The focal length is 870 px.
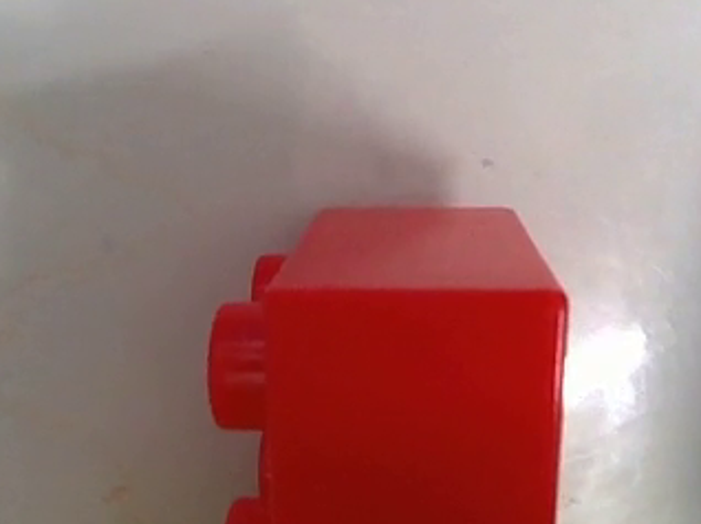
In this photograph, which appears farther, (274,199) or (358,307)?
(274,199)

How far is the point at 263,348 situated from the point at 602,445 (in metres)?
0.05

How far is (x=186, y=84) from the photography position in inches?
3.25

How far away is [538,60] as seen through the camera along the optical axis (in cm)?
9.0

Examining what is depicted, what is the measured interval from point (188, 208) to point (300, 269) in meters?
0.03

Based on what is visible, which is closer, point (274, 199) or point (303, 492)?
point (303, 492)

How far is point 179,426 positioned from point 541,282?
4.6 centimetres

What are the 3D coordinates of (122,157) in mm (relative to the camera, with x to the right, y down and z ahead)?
(-21, -10, 82)

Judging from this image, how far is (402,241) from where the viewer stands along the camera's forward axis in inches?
2.82

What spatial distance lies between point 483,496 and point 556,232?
43 millimetres

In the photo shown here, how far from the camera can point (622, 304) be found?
0.318 ft

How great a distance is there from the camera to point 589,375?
9.7cm

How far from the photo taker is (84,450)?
0.09 m

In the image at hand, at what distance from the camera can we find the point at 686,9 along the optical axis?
0.304 feet

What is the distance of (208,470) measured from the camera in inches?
3.51

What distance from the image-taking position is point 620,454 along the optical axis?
0.10m

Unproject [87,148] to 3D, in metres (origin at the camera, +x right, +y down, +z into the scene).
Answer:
(-0.024, -0.010, 0.081)

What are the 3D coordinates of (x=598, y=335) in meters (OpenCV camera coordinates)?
(0.028, 0.008, 0.097)

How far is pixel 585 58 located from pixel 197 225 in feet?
0.14

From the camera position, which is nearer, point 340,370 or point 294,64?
point 340,370
